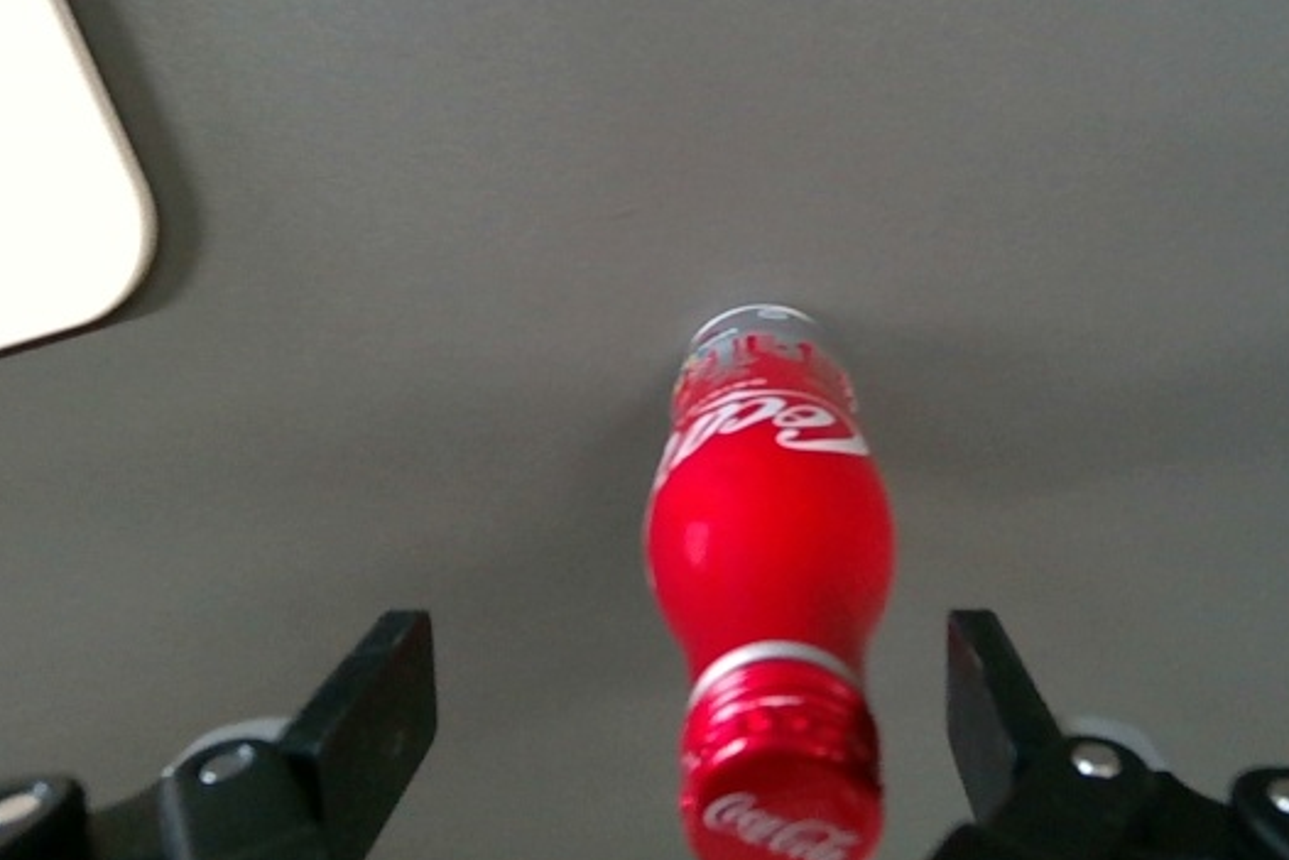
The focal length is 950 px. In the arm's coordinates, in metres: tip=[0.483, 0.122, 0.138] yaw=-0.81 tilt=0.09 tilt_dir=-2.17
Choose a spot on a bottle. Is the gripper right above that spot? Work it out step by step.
Bottle: at (768, 518)
Where the gripper would land: (679, 634)
Gap right in the image: about 0.016 m
Gap up in the image: about 0.017 m
Image right, in the arm's axes = (cos(yaw), sin(yaw)) = (cos(-0.81), sin(-0.81)) = (0.689, -0.724)
Image up, in the arm's axes = (-sin(yaw), cos(yaw)) = (0.724, 0.689)
Move = gap right * image right + gap up * image up = 0.016 * (0.689, -0.724) + 0.017 * (0.724, 0.689) = (0.023, 0.000) m
Goal = tip + move = (0.483, 0.122) + (0.023, 0.000) = (0.506, 0.122) m
Distance to move = sqrt(0.023^2 + 0.000^2) = 0.023 m
Lined up (within 0.02 m)? 0.023 >= 0.02, so no
